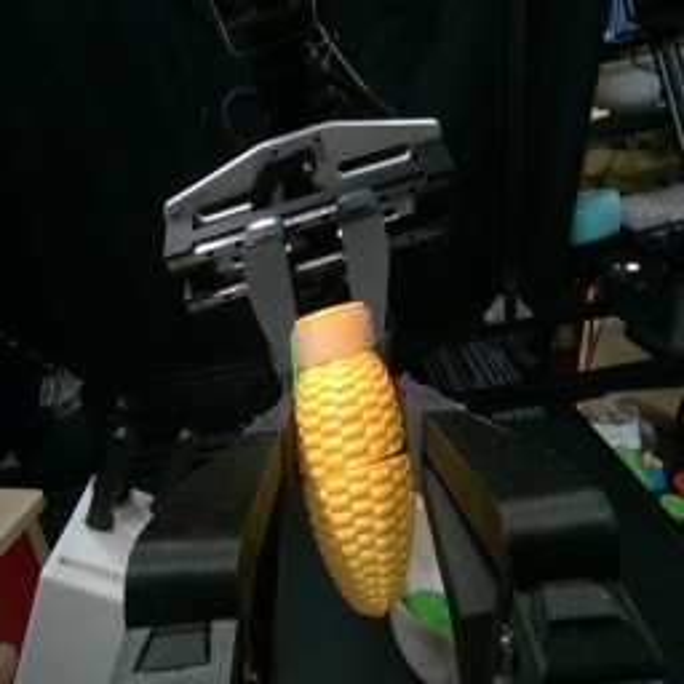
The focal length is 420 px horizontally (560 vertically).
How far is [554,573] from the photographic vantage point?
72 millimetres

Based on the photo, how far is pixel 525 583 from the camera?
72mm

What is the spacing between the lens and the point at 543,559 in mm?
72

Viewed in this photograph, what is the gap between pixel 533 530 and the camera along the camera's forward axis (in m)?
0.07

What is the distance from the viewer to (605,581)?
7.2 centimetres

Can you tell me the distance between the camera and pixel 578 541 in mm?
72

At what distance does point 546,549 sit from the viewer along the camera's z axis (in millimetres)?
72

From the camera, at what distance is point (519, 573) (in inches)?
2.83

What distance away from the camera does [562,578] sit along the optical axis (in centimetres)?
7.2
